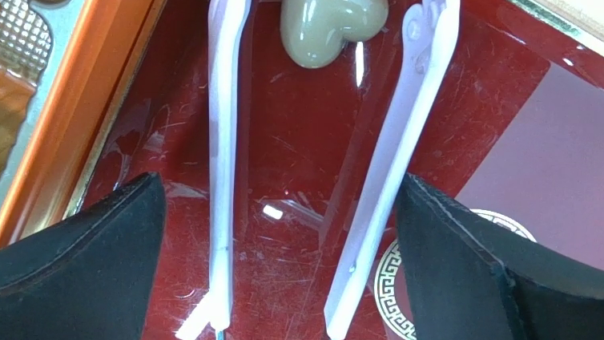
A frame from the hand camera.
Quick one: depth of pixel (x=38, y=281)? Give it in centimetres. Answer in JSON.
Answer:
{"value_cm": 7.5}
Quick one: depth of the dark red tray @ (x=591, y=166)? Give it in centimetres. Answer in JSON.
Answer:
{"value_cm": 15.9}
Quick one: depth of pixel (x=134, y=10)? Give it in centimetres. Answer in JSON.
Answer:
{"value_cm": 10.3}
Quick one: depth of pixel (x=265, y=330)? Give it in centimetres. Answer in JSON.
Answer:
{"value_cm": 18.2}
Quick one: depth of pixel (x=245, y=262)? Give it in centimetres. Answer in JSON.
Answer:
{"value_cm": 17.0}
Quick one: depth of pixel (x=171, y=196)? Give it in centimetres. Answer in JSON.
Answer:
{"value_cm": 16.1}
